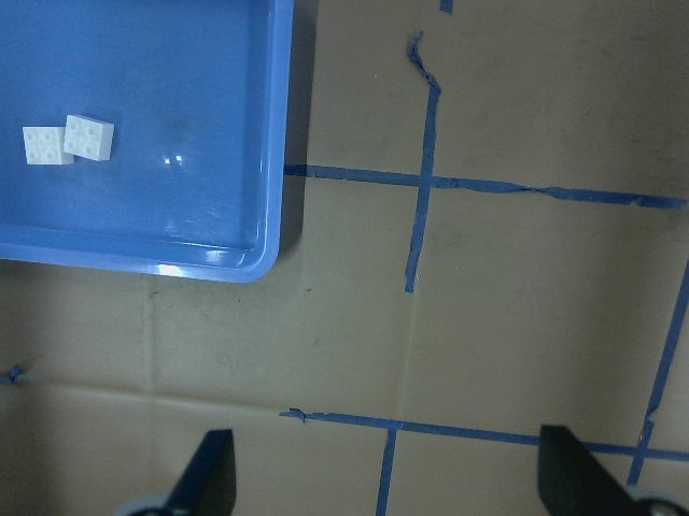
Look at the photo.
Input: Moving forward 10 centimeters along where it's aimed, does the hand stay short of the white block located at (87,134)?
[A] Yes
[B] No
Output: [A] Yes
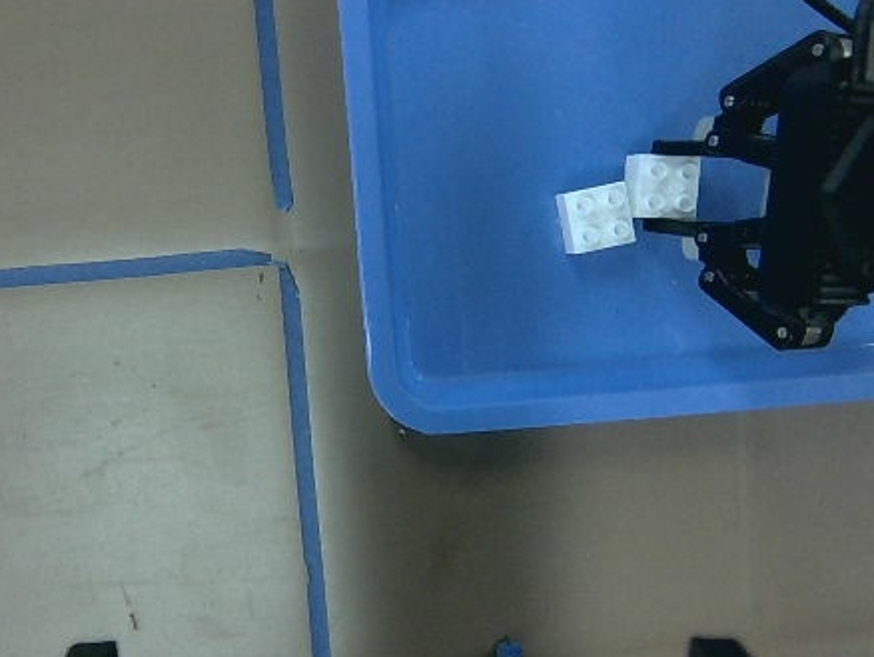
Input: Moving forward 57 centimeters along where it's aimed, does the hand stay short of the white block located at (595,214)?
[A] Yes
[B] No
Output: [B] No
